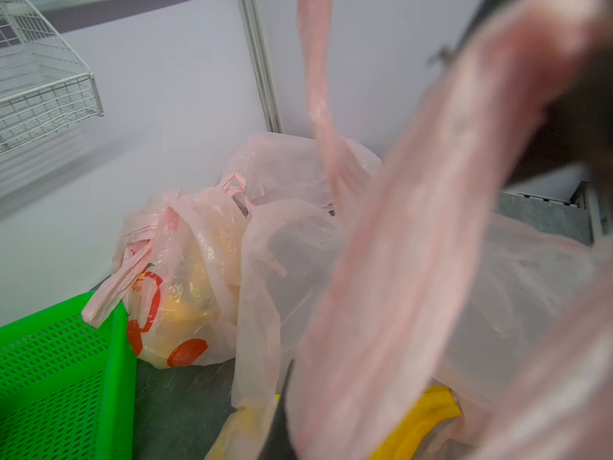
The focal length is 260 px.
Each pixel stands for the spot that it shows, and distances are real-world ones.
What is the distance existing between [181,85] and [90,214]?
0.309 m

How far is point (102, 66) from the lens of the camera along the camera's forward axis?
1.419 feet

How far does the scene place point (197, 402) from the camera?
0.318 m

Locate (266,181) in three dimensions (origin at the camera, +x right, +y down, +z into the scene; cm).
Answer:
(-9.2, -10.3, 58.8)

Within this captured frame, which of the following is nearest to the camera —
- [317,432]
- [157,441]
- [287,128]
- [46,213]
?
[317,432]

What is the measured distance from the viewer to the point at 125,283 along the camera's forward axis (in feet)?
1.012

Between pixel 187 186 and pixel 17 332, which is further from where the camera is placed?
pixel 187 186

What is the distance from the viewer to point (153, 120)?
0.524 m

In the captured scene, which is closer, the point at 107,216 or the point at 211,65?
the point at 107,216

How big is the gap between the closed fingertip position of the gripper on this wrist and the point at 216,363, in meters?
0.270

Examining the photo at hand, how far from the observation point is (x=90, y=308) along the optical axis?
0.872 feet

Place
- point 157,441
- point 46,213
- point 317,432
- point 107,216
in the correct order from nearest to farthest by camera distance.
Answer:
point 317,432
point 157,441
point 46,213
point 107,216

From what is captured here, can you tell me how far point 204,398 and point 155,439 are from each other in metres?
0.062

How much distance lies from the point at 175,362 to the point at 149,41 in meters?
0.535

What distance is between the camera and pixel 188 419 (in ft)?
1.006

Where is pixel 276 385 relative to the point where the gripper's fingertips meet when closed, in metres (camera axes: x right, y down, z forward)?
(-0.020, 0.057, 0.094)

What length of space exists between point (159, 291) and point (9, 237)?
30.7cm

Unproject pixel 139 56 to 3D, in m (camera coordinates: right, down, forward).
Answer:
(-0.315, -0.305, 0.474)

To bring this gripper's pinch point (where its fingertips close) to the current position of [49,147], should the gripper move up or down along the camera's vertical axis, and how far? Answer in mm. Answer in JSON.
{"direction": "up", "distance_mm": 175}

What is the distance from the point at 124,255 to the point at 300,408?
0.343 m

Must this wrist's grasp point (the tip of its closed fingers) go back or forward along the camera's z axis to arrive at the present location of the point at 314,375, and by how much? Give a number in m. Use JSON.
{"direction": "back", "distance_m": 0.026}

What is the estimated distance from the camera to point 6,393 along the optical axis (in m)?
0.327

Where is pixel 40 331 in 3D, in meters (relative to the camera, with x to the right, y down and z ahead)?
(-0.340, 0.121, 0.322)

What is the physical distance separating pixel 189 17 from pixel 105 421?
654 millimetres

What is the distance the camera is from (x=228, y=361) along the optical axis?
0.348 metres

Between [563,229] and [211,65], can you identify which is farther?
[211,65]

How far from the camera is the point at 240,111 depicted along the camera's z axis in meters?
0.698
